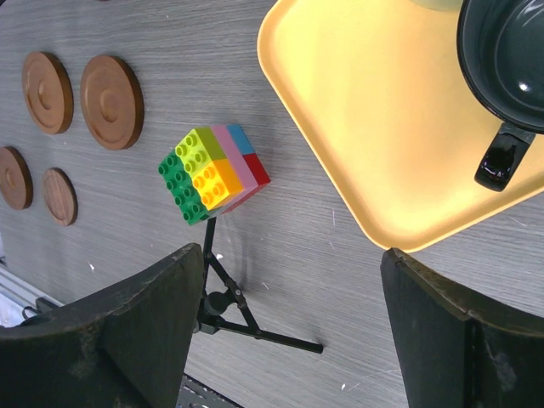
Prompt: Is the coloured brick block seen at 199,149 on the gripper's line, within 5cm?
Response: no

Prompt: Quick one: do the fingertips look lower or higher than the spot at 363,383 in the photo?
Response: higher

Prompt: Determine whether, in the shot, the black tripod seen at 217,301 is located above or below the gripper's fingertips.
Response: below

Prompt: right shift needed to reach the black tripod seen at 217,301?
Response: no

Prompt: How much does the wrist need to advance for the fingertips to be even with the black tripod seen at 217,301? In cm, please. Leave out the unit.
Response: 7.1

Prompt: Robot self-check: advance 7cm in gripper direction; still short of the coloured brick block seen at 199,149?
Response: yes

